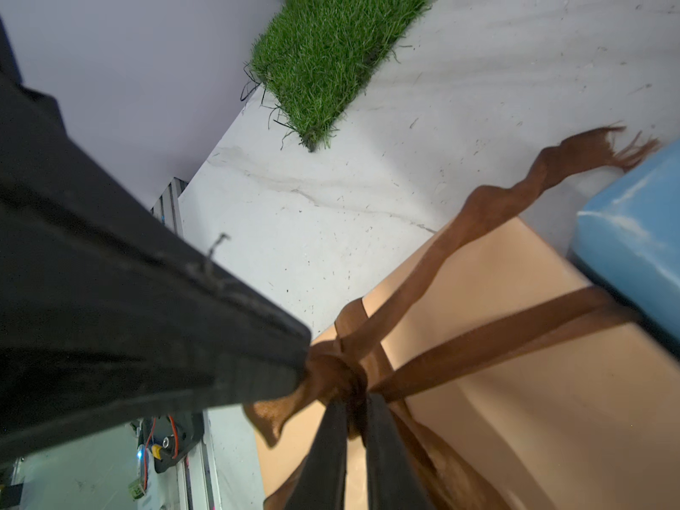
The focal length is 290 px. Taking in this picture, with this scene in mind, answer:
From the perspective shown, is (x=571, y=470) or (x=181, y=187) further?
(x=181, y=187)

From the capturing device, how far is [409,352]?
0.12 m

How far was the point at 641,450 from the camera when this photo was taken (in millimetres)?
75

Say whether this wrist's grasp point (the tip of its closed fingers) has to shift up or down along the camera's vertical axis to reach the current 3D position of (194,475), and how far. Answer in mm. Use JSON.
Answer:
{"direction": "down", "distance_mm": 142}

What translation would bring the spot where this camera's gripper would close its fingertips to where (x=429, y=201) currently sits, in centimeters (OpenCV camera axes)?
(6.1, -8.5, 10.9)

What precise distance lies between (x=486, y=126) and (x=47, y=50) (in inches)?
20.00

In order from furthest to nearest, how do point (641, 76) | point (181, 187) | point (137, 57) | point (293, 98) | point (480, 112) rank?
point (181, 187) > point (137, 57) > point (293, 98) > point (480, 112) > point (641, 76)

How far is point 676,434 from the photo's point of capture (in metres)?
0.07

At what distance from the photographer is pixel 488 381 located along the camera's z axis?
9.9cm

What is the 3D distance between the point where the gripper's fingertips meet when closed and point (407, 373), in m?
0.03

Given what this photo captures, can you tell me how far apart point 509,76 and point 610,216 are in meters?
0.16

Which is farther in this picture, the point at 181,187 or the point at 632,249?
the point at 181,187

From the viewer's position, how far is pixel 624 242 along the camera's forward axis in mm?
78

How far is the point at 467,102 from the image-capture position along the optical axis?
0.683ft

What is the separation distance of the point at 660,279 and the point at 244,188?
0.37m

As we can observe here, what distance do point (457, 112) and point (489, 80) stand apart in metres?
0.03

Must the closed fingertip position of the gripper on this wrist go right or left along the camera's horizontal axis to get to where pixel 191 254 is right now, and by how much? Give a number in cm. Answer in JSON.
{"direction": "left", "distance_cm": 3.3}

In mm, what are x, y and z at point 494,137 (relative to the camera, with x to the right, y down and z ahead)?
(105, -74, 188)

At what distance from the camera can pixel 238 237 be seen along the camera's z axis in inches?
13.53

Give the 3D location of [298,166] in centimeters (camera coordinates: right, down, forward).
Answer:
(-4.4, -9.0, 31.1)

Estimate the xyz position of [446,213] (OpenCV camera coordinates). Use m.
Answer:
(0.074, -0.027, 0.195)

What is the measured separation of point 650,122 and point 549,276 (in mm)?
121

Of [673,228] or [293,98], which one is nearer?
[673,228]

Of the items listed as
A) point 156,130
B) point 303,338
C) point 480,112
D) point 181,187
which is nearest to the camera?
point 303,338

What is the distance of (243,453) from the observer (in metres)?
0.24

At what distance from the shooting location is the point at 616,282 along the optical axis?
0.09 meters

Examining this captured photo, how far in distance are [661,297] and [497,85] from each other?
0.572ft
